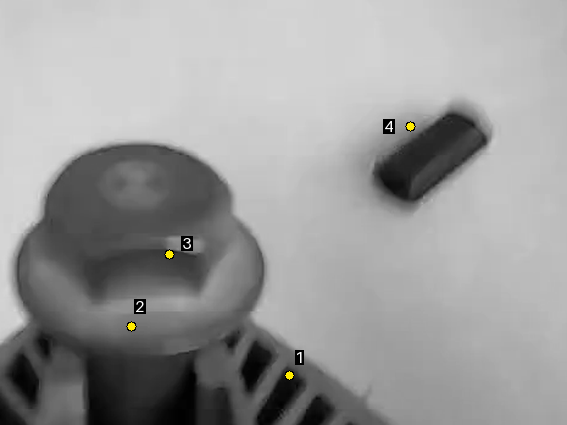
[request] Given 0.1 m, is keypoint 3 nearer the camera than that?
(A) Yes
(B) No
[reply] A
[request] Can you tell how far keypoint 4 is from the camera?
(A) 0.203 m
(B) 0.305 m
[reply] B
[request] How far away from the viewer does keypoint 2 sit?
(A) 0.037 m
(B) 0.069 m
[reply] B
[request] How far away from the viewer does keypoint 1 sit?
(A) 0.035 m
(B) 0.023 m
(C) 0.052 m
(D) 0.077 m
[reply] D
